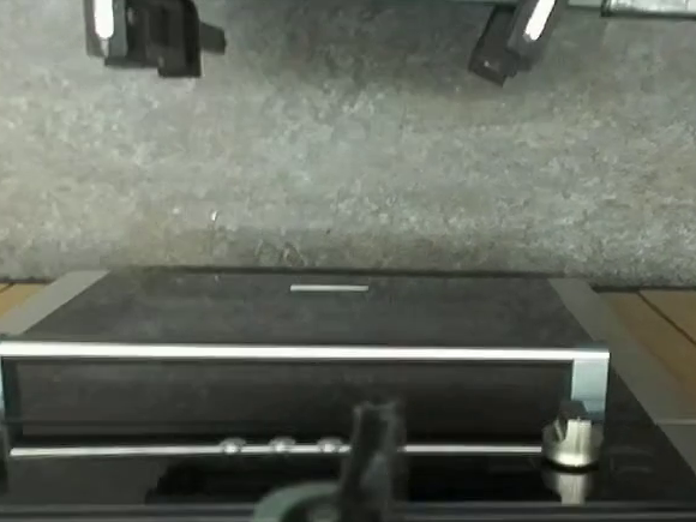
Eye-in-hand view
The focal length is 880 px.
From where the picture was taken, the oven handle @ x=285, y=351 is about 25.0in away.
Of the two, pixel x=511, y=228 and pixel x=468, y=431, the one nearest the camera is pixel x=468, y=431.
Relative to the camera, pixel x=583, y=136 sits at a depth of 45.6in.
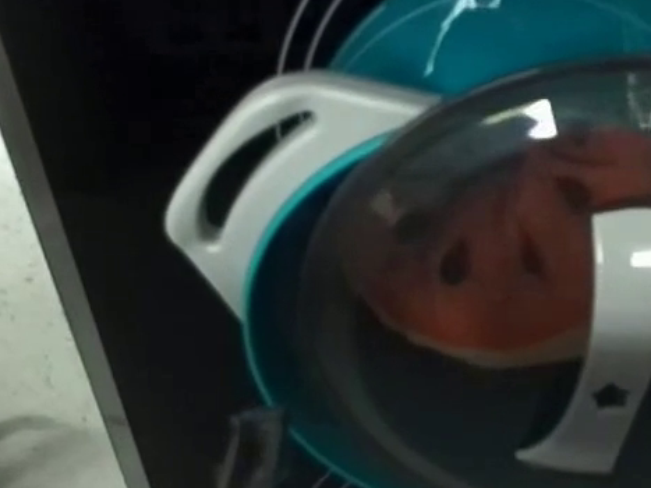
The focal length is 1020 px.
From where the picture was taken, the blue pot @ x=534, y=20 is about 7.8in away.
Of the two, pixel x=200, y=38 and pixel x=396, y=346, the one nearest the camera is pixel x=396, y=346.
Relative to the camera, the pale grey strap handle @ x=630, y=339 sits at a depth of 6.8in.
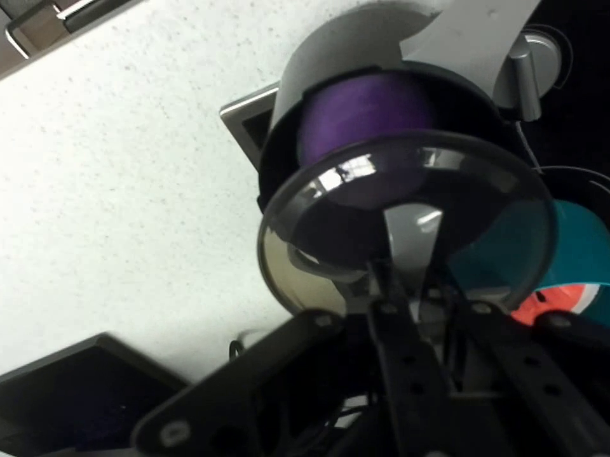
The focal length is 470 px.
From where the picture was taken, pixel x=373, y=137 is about 5.9in away.
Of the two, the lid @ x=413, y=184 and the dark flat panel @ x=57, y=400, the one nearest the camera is the lid.
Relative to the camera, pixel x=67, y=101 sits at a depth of 11.3in.
